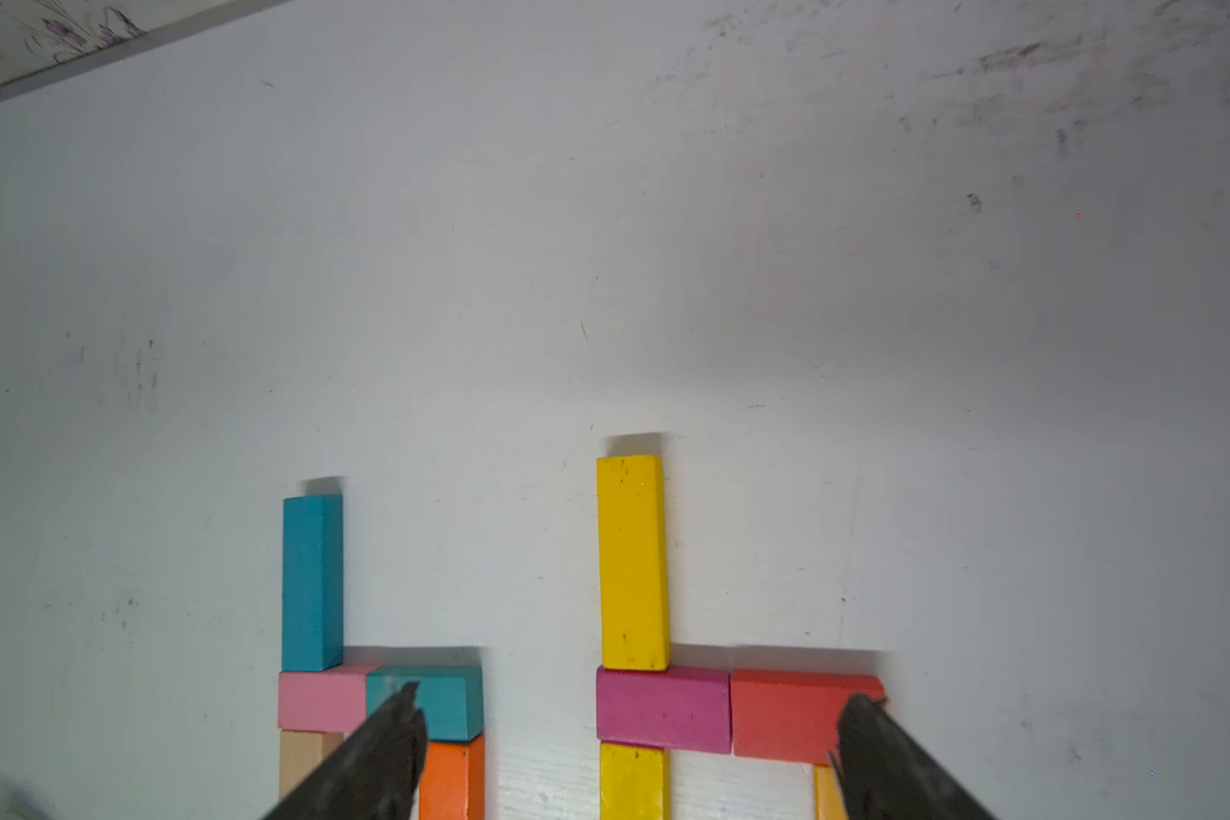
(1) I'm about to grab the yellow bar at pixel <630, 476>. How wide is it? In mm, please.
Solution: 30mm.
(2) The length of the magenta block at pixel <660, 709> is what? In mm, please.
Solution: 59mm.
